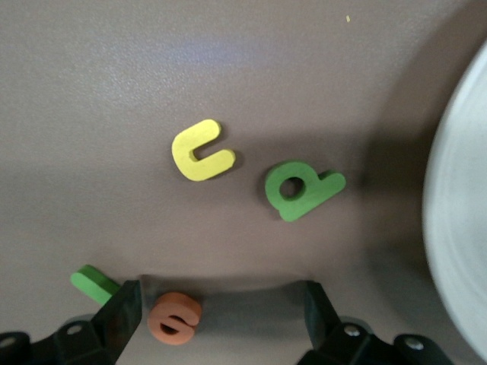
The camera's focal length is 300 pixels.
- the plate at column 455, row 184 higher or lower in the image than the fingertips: higher
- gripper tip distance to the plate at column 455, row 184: 4.8 in
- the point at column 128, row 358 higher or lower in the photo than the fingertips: lower
